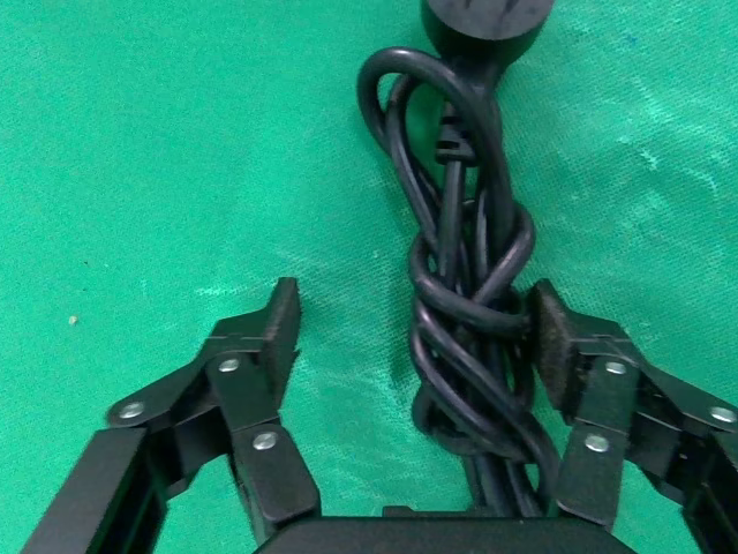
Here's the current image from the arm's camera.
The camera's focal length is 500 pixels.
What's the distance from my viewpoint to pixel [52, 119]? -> 16.6 cm.
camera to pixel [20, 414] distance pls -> 17.5 cm.
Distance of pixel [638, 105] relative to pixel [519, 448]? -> 10.9 cm.
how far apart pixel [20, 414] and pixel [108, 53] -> 12.5 cm.
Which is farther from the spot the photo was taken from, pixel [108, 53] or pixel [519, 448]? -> Pixel [108, 53].
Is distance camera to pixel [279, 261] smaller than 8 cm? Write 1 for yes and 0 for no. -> 0
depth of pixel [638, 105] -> 15.2 cm.
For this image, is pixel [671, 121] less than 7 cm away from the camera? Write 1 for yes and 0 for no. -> 0
